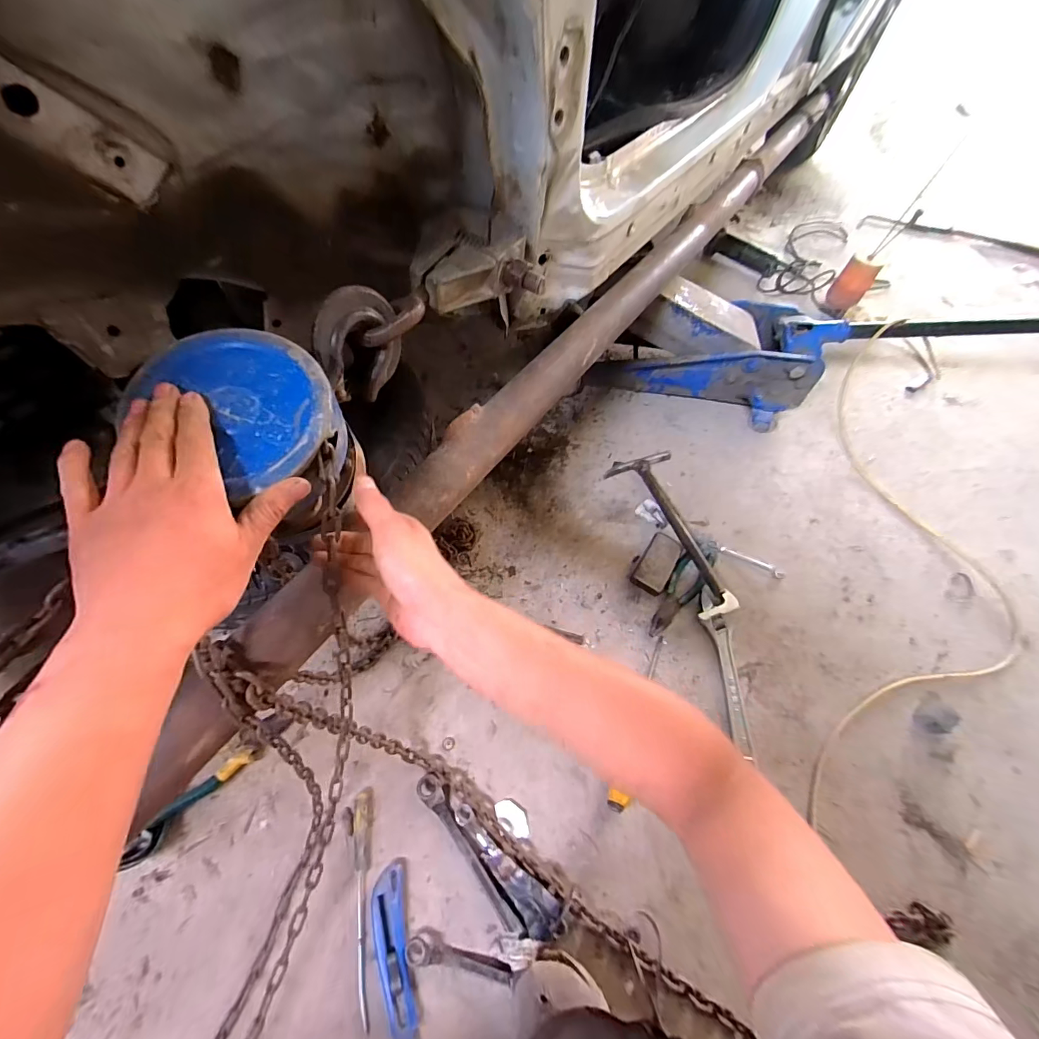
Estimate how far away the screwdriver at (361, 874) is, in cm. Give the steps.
Edge pixels: (364, 788), (364, 1033)
True size across the line of sight ~ 30.2 cm
Size in the image = 1033 - 788 = 245 px
Focal length ~ 440 px
Depth = focal length * true size / size in the image = 440 * 30.2 / 245 = 54.2 cm
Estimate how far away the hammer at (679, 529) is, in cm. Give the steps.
Edge pixels: (629, 460), (732, 612)
True size across the line of sight ~ 34.6 cm
Size in the image = sqrt((732 - 629)**2 + (612 - 460)**2) = 184 px
Depth = focal length * true size / size in the image = 440 * 34.6 / 184 = 82.7 cm
